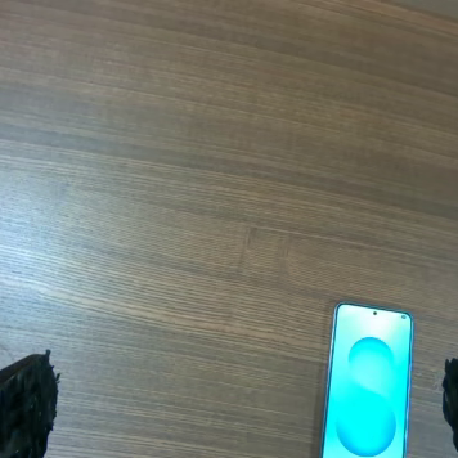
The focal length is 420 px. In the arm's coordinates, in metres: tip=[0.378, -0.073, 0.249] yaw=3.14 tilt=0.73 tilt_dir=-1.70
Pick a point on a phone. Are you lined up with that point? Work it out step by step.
Phone: pixel (369, 360)
Where the gripper would land if lowered straight down: (219, 355)
Gap right in the image ≈ 0.126 m
Gap up in the image ≈ -0.004 m
Image right, in the arm's axes = (cos(yaw), sin(yaw)) = (cos(3.14), sin(3.14)) = (-1.000, 0.002)
Image up, in the arm's axes = (-sin(yaw), cos(yaw)) = (-0.002, -1.000)
Move = gap right · image right + gap up · image up = 0.126 · (-1.000, 0.002) + (-0.004) · (-0.002, -1.000) = (-0.126, 0.004) m
New position = tip + move = (0.378, -0.073) + (-0.126, 0.004) = (0.252, -0.069) m
Length of the move = √((-0.126)² + 0.004²) = 0.126 m
Lined up (within 0.02 m)? 0.126 ≥ 0.02, so no
